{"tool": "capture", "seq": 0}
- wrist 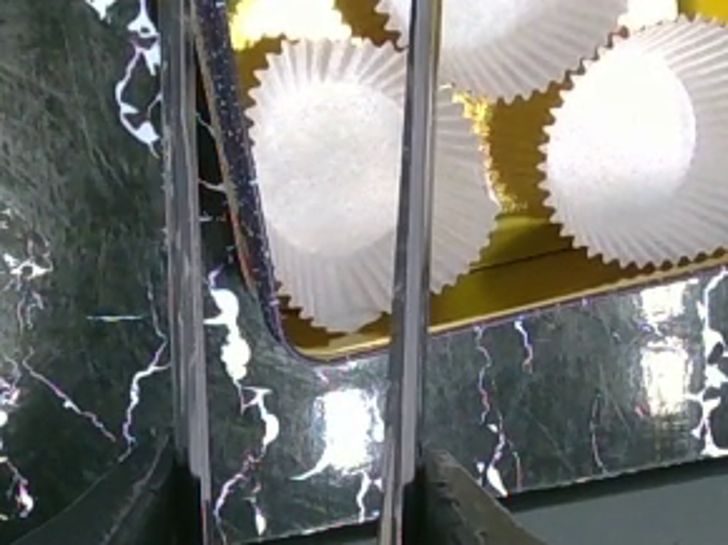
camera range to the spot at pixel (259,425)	30 cm.
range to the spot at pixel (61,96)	27 cm.
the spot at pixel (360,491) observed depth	32 cm.
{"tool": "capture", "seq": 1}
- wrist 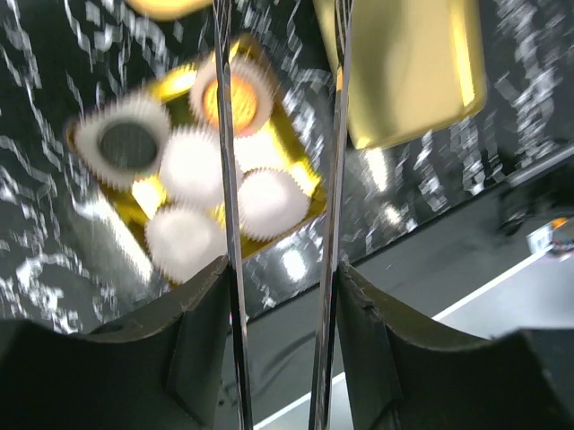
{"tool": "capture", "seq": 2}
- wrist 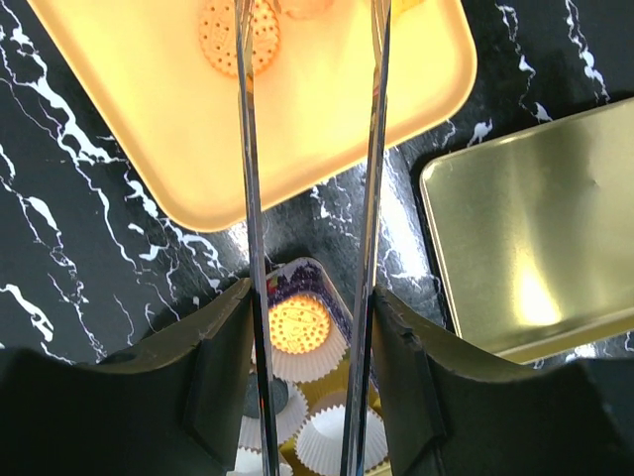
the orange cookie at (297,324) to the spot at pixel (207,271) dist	8 cm.
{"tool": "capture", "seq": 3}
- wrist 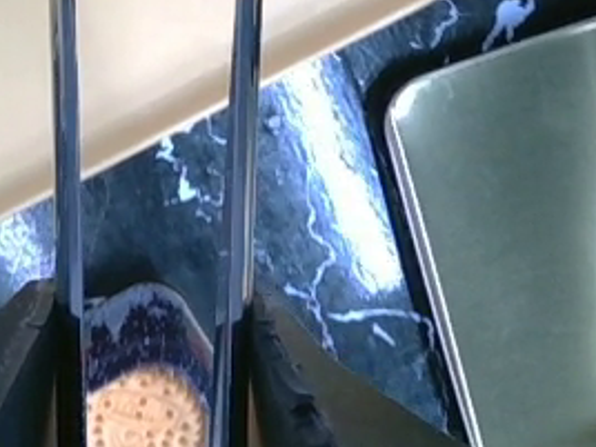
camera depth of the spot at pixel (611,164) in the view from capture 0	27 cm.
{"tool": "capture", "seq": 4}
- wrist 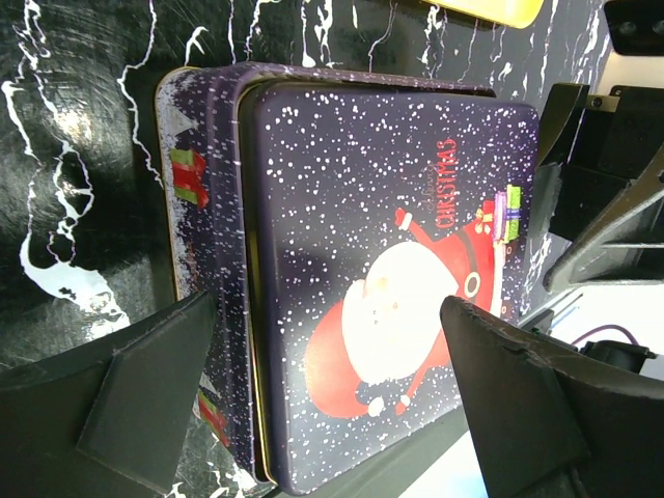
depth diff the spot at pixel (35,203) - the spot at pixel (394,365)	-5 cm.
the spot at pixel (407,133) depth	16 cm.
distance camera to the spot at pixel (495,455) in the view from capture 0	33 cm.
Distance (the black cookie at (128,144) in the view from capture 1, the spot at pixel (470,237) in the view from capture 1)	42 cm.
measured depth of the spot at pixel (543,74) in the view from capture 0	26 cm.
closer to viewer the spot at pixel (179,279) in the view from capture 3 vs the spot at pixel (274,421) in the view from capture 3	The spot at pixel (274,421) in the view from capture 3.
